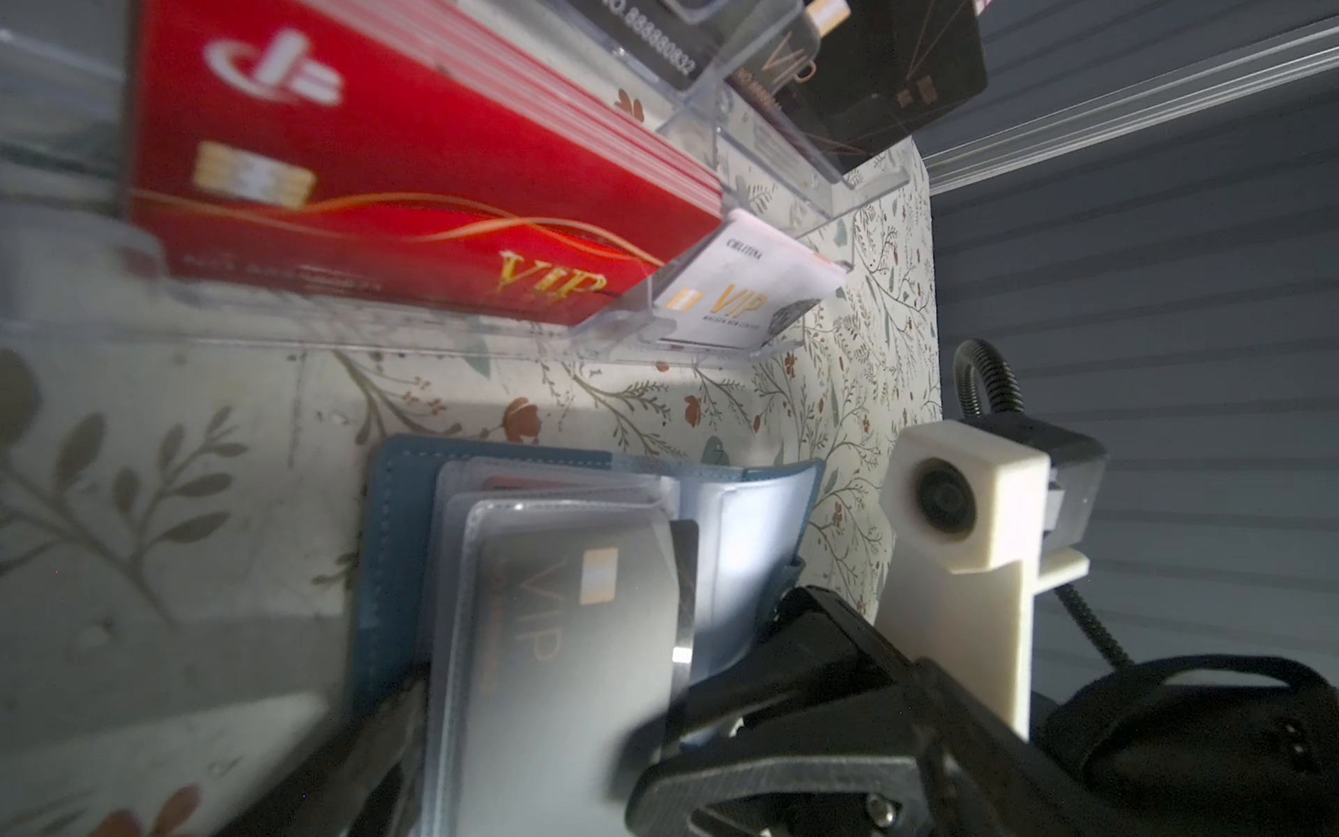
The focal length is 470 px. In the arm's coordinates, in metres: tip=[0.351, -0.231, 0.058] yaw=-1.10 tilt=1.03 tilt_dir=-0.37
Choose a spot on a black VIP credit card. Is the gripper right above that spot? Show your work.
Black VIP credit card: at (569, 687)
Going straight down, the gripper lands at: (602, 670)
Error right in the image ≈ -0.006 m
Error up in the image ≈ -0.001 m
Image right, in the arm's axes = (cos(yaw), sin(yaw)) = (cos(-1.10), sin(-1.10)) = (0.454, -0.891)
Image up, in the arm's axes = (-sin(yaw), cos(yaw)) = (0.891, 0.454)
Move = error right × image right + error up × image up = -0.006 × (0.454, -0.891) + (-0.001) × (0.891, 0.454) = (-0.004, 0.005) m
New position = tip + move = (0.351, -0.231) + (-0.004, 0.005) = (0.347, -0.226) m
Distance to move = √((-0.004)² + 0.005²) = 0.006 m
Lined up (within 0.02 m)? 0.006 < 0.02, so yes
